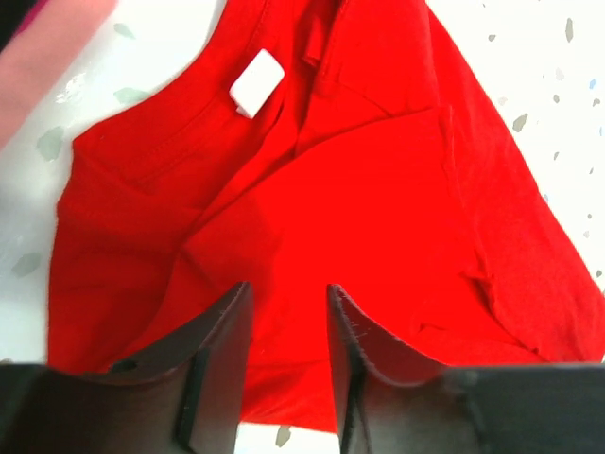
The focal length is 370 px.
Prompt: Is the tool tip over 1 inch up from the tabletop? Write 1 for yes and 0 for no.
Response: 1

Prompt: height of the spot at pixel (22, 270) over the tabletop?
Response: 0.0 inches

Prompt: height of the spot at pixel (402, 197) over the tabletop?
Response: 0.6 inches

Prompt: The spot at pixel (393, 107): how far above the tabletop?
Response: 1.0 inches

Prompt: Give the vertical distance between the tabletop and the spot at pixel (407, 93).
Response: 1.1 inches

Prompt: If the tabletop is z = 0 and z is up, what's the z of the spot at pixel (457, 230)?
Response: 0.7 inches

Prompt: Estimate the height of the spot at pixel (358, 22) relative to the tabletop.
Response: 1.0 inches

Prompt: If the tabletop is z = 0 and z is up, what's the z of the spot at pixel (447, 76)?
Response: 0.7 inches

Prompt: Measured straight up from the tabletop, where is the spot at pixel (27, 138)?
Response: 0.0 inches

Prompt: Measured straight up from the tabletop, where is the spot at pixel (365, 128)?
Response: 0.9 inches

